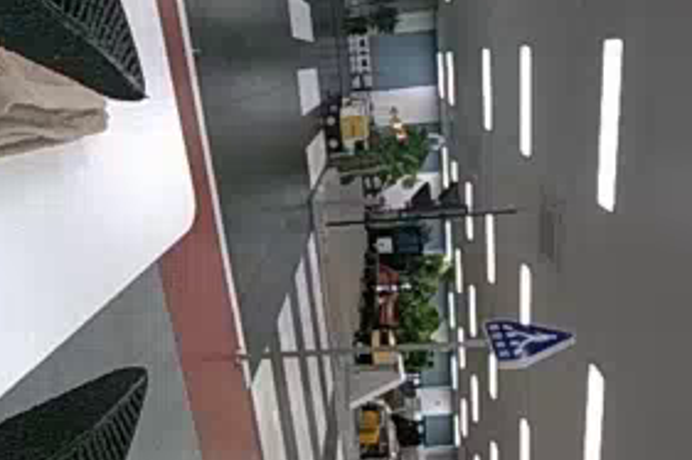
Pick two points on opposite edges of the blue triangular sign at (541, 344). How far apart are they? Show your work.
Physical size ≈ 45.7 cm
Edges: (491, 344), (572, 344)
Size in the image = 572 - 491 = 81 px
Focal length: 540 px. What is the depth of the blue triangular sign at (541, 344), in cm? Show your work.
Distance from the camera = focal length * physical size / size in the image = 540 * 45.7 / 81 = 304.7 cm
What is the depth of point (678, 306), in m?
3.209
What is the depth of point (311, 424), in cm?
549.0
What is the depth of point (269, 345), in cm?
412.5
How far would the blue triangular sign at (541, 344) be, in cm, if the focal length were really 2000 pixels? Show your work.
Distance from the camera = focal length * physical size / size in the image = 2000 * 45.7 / 81 = 1128.4 cm
